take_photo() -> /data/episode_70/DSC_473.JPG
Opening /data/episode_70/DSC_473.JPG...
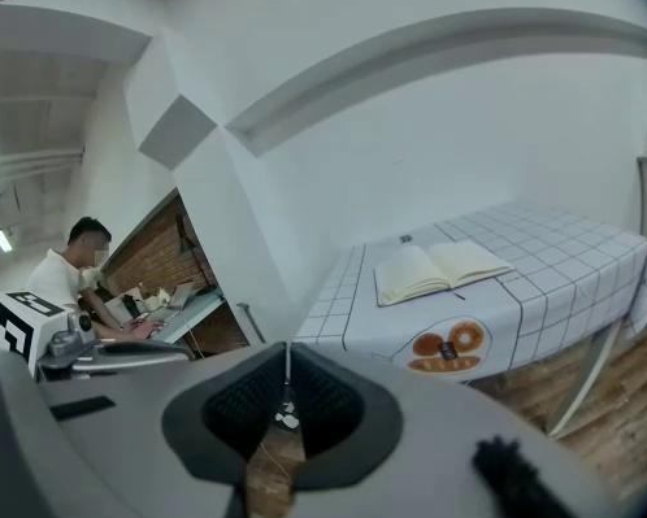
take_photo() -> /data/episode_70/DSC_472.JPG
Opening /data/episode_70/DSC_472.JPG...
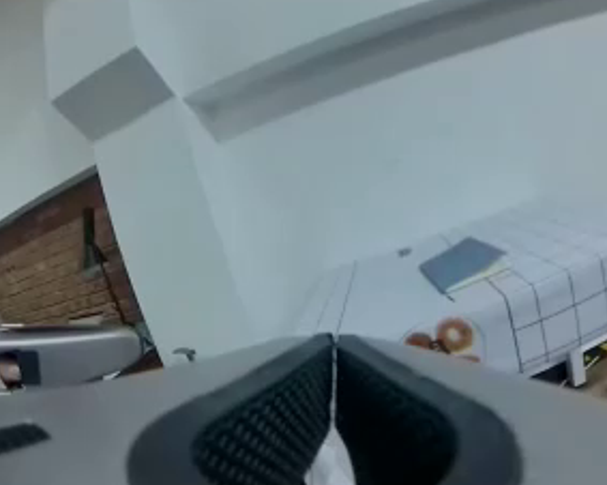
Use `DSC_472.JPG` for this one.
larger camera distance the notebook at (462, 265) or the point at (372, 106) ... The point at (372, 106).
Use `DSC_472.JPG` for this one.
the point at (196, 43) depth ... 0.926 m.
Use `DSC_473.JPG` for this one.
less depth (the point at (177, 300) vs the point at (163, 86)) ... The point at (163, 86).
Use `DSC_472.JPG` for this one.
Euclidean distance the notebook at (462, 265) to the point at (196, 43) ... 1.033 m.
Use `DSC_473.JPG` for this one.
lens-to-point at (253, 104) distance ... 0.607 m.
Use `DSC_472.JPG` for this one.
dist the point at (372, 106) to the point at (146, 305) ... 1.046 m.
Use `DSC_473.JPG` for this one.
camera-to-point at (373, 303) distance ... 0.422 m.
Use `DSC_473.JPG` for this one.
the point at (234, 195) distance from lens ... 0.734 m.
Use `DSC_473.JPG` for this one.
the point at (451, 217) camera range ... 0.752 m.
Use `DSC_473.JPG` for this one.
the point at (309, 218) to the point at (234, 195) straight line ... 0.356 m.
